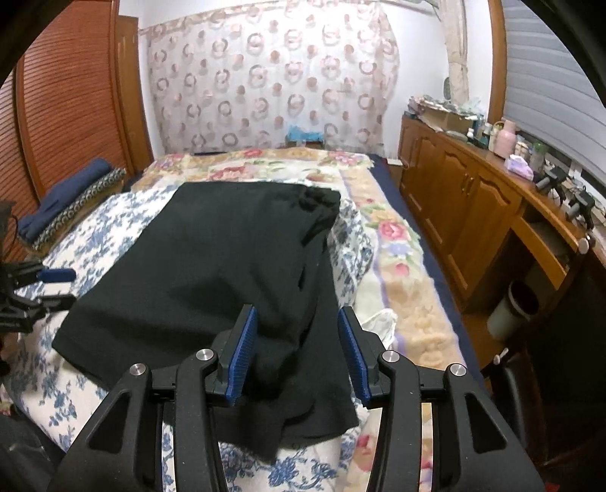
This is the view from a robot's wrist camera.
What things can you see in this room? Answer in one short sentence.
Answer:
I can see a bed with a dark cloth on it, folded fabric, a slatted wardrobe, a patterned curtain, wooden cabinets, window blinds, a waste bin and robot grippers.
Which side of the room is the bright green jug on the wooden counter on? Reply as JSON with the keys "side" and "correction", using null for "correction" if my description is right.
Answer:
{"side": "right", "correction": "The jug on the counter is pink, not bright green."}
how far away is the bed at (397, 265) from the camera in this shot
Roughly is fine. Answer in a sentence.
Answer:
The depth is 61 cm.
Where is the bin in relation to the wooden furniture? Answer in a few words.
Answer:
Under the desk part of the counter
